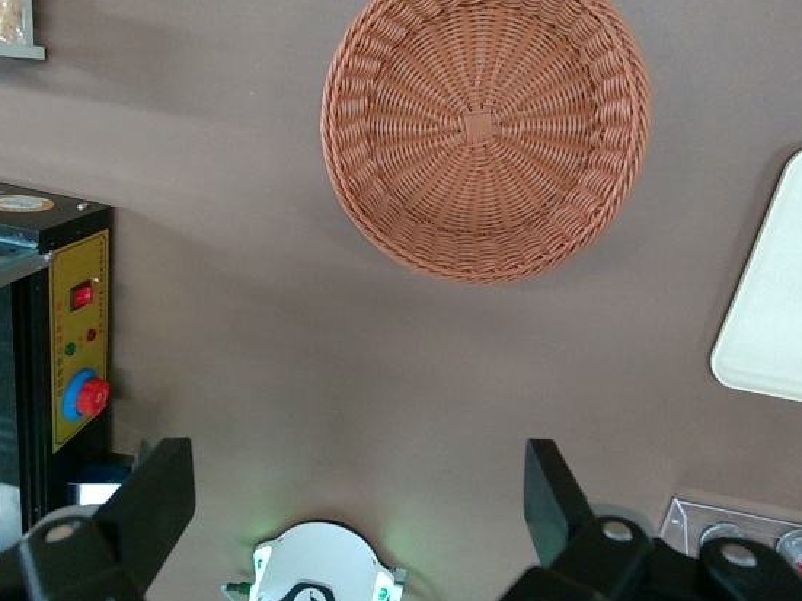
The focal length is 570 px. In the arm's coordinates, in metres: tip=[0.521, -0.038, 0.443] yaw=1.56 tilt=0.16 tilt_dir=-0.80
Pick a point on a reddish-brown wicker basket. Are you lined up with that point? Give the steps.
Reddish-brown wicker basket: at (486, 114)
Going straight down, the gripper lands at: (438, 202)
Offset right in the image ≈ 0.046 m
Offset up in the image ≈ 0.087 m
Image right, in the arm's axes = (cos(yaw), sin(yaw)) = (cos(1.56), sin(1.56)) = (0.011, 1.000)
Image up, in the arm's axes = (-sin(yaw), cos(yaw)) = (-1.000, 0.011)
Move = offset right · image right + offset up · image up = 0.046 · (0.011, 1.000) + 0.087 · (-1.000, 0.011) = (-0.086, 0.047) m
New position = tip + move = (0.521, -0.038) + (-0.086, 0.047) = (0.435, 0.009) m
Length of the move = √((-0.086)² + 0.047²) = 0.098 m
Lined up (within 0.02 m)? 0.098 ≥ 0.02, so no
